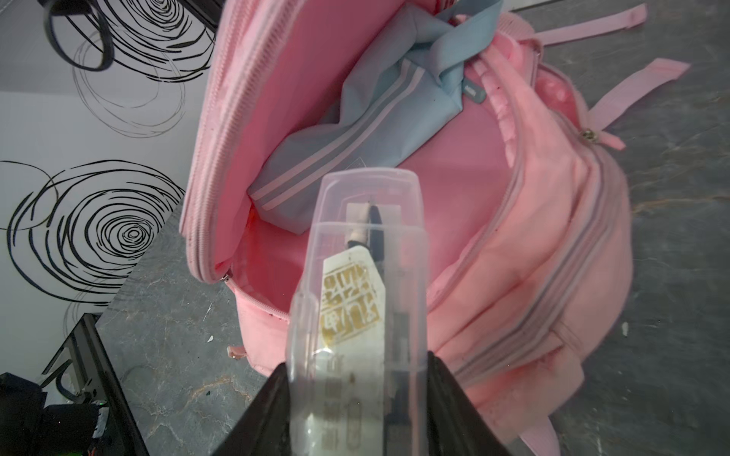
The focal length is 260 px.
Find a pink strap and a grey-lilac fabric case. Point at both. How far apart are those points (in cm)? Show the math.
Pink strap: pixel (629, 18), depth ~ 28.2 cm
Grey-lilac fabric case: pixel (401, 87), depth ~ 20.2 cm
Difference in the image plane ~ 29.0 cm
Depth difference = 28.2 - 20.2 = 8.0 cm
Total distance = sqrt(difference in the image plane**2 + depth difference**2) = sqrt(29.0**2 + 8.0**2) = 30.1 cm
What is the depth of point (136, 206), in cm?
60.9
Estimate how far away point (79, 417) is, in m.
0.35
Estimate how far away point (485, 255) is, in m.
0.13
